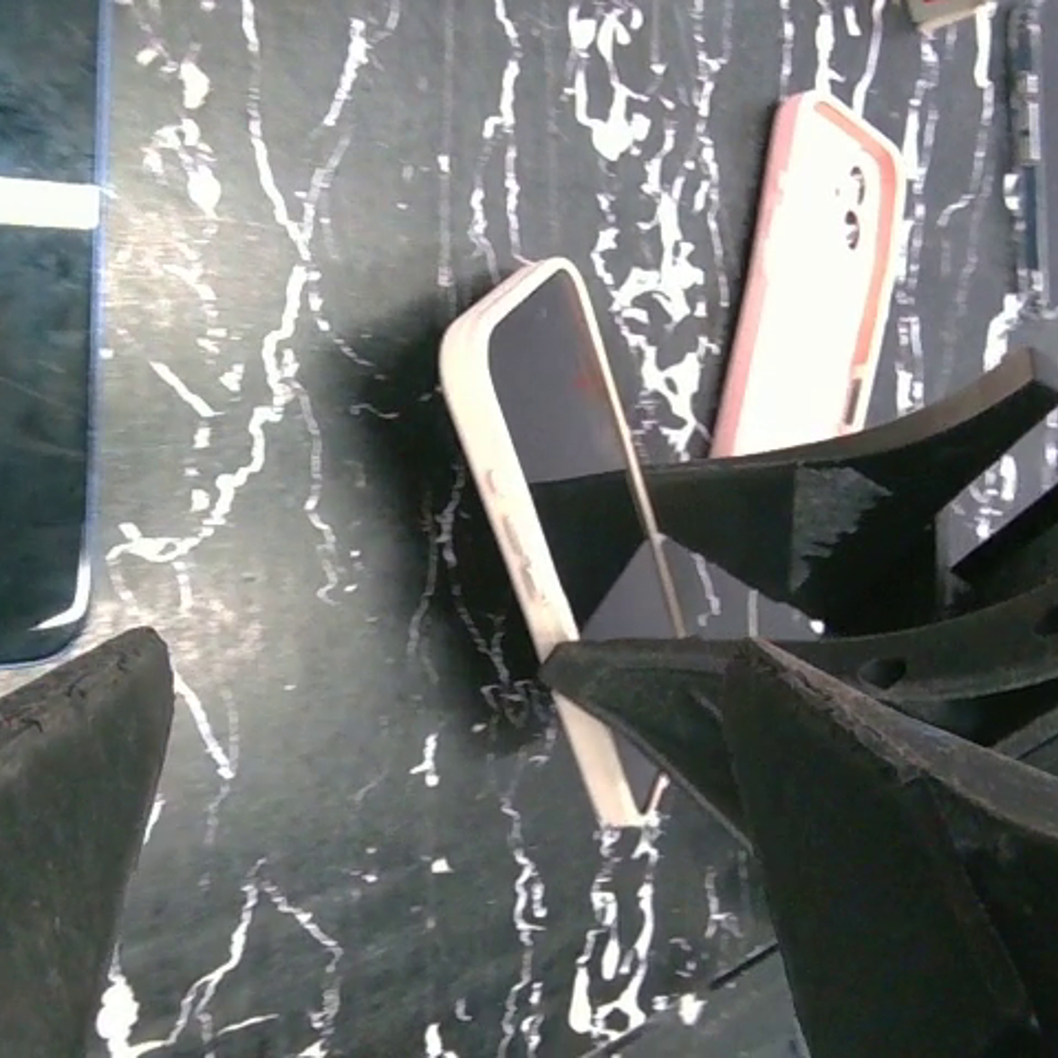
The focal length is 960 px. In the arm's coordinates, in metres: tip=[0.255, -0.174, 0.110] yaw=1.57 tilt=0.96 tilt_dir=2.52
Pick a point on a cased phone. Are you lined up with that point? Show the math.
Cased phone: pixel (829, 219)
Where the gripper would land if lowered vertically: (185, 565)
Gap right in the picture ≈ 0.254 m
Gap up in the picture ≈ 0.105 m
Picture right, in the arm's axes = (cos(yaw), sin(yaw)) = (cos(1.57), sin(1.57)) = (0.001, 1.000)
Picture up, in the arm's axes = (-sin(yaw), cos(yaw)) = (-1.000, 0.001)
Move = gap right × picture right + gap up × picture up = 0.254 × (0.001, 1.000) + 0.105 × (-1.000, 0.001) = (-0.105, 0.254) m
New position = tip + move = (0.255, -0.174) + (-0.105, 0.254) = (0.150, 0.080) m
Length of the move = √((-0.105)² + 0.254²) = 0.275 m
Lined up (within 0.02 m)? 0.275 ≥ 0.02, so no
